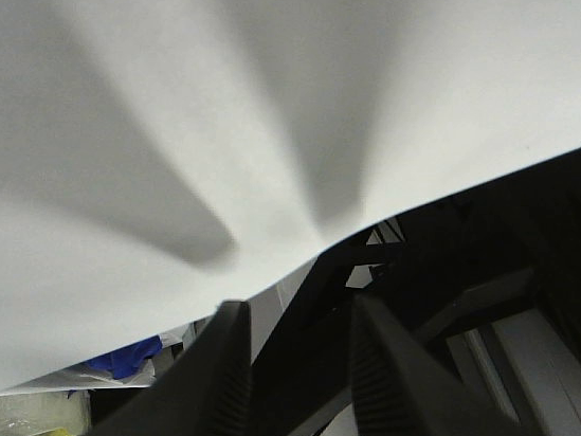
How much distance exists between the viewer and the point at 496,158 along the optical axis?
4.37 inches

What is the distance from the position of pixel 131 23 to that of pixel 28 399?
756 mm

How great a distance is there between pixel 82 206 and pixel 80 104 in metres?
0.025

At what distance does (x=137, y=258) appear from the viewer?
0.110 m

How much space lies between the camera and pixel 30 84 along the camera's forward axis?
0.209 ft

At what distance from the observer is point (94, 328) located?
13.7cm

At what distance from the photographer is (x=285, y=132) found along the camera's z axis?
3.34 inches

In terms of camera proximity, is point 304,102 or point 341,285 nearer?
point 304,102

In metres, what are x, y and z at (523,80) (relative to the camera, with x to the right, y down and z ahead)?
(0.040, -0.024, 0.089)

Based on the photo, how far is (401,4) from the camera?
0.223 ft

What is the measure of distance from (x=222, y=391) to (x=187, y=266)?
0.040 metres

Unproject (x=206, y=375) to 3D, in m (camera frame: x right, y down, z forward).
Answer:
(-0.013, 0.025, 0.085)

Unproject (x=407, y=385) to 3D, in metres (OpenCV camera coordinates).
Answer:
(0.018, 0.026, 0.082)

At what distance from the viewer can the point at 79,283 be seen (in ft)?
0.370

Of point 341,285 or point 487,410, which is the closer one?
point 487,410

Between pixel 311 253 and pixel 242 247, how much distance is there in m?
0.020

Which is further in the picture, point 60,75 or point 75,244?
point 75,244

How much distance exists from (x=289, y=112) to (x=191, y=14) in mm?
24

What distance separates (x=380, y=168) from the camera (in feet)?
0.337

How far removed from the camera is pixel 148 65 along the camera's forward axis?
6.6cm

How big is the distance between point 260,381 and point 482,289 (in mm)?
137

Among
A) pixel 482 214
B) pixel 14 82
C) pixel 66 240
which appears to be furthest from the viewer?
pixel 482 214

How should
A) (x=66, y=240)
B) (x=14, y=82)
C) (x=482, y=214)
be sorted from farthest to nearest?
(x=482, y=214) > (x=66, y=240) > (x=14, y=82)
